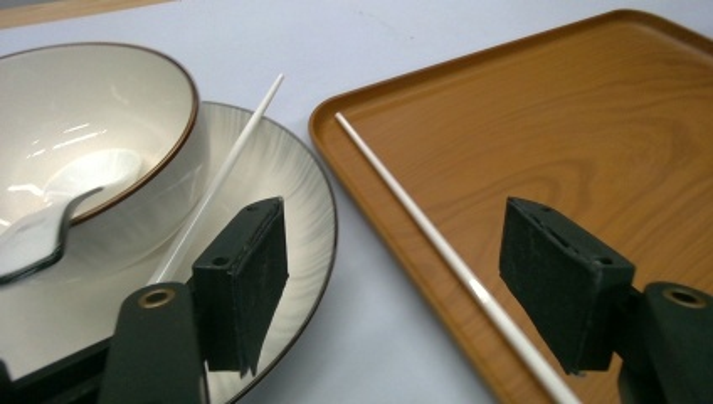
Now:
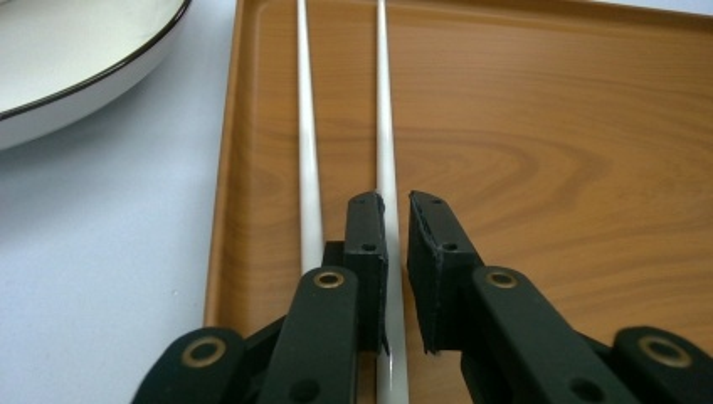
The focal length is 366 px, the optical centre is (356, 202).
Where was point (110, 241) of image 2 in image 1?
[369, 350]
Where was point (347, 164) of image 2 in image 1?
[459, 235]
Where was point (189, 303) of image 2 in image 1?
[440, 364]
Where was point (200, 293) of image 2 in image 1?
[441, 355]
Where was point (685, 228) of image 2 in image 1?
[654, 186]
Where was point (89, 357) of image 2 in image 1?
out of view
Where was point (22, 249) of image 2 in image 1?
[328, 379]
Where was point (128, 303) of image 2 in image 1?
[410, 381]
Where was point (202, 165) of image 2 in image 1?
[379, 276]
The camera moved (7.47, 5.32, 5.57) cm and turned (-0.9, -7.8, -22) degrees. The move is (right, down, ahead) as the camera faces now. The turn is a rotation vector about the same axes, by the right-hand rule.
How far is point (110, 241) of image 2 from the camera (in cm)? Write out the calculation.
Match in image 1: (369, 350)
Lens distortion: small
Without the rotation = (369, 350) rotated by (0.9, 7.8, 22) degrees = (362, 348)
Shift in x = 362 − 110 = 252 px
Pixels from centre = 362 − 356 = 6 px
Depth = (focal length × move right − pixels from centre × move ahead) / shift = (366 × 7.47 − 6 × 5.57) / 252 = (2734.02 − 33.42) / 252 = 2700.6 / 252 = 10.7 cm
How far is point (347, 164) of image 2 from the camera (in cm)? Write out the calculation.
Match in image 1: (459, 235)
Lens distortion: small
Without the rotation = (459, 235) rotated by (0.9, 7.8, 22) degrees = (494, 278)
Shift in x = 494 − 347 = 147 px
Pixels from centre = 494 − 356 = 138 px
Depth = (focal length × move right − pixels from centre × move ahead) / shift = (366 × 7.47 − 138 × 5.57) / 147 = (2734.02 − 768.66) / 147 = 1965.36 / 147 = 13.4 cm
